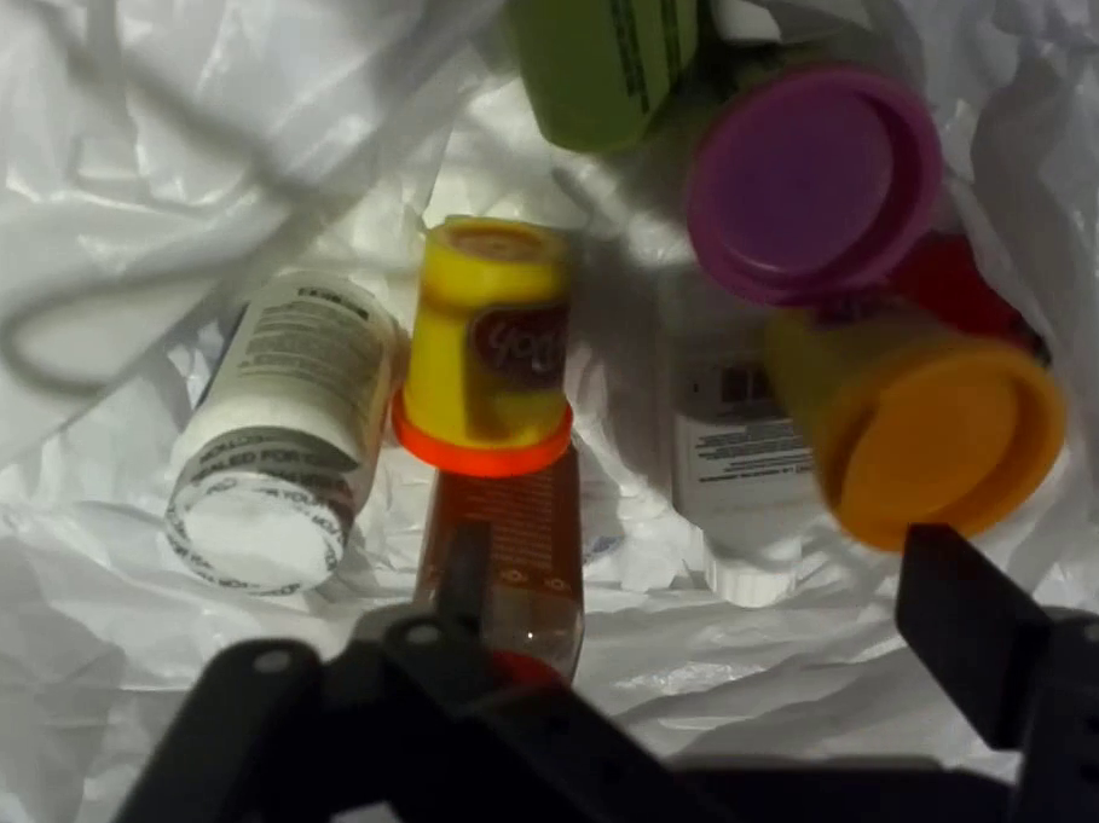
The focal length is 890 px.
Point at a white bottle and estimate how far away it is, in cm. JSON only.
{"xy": [290, 424], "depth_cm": 20.2}
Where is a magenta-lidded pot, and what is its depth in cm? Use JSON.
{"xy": [810, 181], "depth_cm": 18.5}
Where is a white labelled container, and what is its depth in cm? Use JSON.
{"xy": [738, 464], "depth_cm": 25.1}
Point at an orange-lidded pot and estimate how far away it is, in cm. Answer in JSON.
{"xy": [949, 440], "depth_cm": 17.4}
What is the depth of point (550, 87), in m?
0.181
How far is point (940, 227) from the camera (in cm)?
19.7
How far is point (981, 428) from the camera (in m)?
0.173
